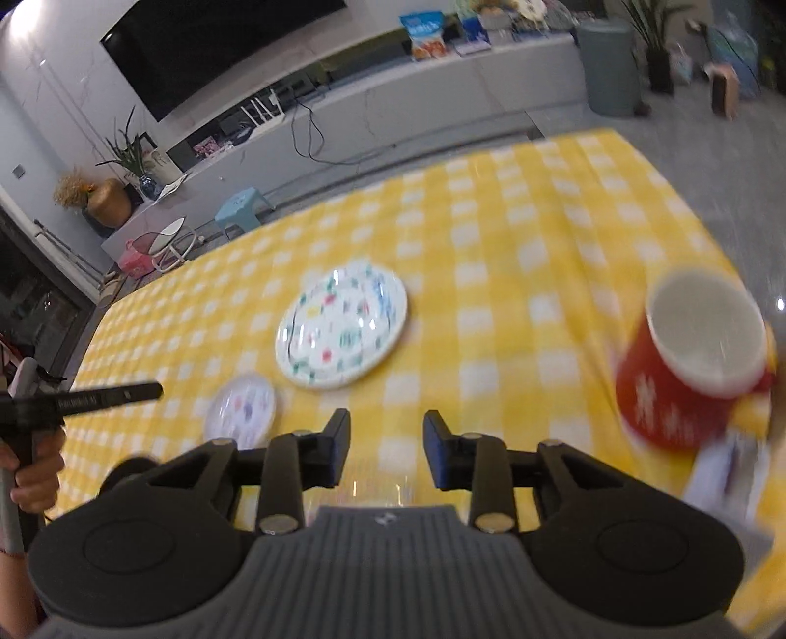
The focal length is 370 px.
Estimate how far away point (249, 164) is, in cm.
160.6
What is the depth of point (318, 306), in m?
0.388
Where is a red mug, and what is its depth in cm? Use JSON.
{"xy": [697, 353], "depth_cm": 14.6}
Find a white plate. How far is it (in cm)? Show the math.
Position in the image: (345, 322)
Edges: (282, 371), (401, 282)
Apparent size = √((401 − 282)² + (371 − 282)²) = 149 px
Physical size ≈ 14.4 cm
Depth = focal length × physical size ÷ apparent size = 370 × 14.4 ÷ 149 = 35.8 cm
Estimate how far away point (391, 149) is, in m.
1.500
